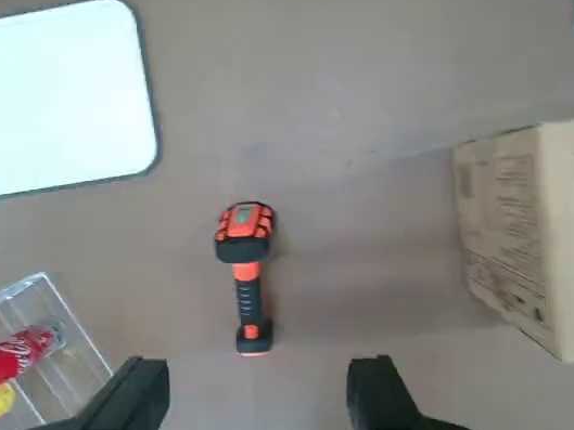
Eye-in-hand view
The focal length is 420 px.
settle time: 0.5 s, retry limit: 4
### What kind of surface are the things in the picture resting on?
They are resting on a plain, smooth brownish-grey surface.

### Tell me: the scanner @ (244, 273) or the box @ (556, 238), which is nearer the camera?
the box

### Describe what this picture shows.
A gripper hovers over a brownish surface holding an orange and black handheld scanner, a cardboard box, a white panel with rounded corners, and a clear tray with a red bottle in it.

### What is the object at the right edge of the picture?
A cardboard box

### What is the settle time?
The settle time is 0.5 s.

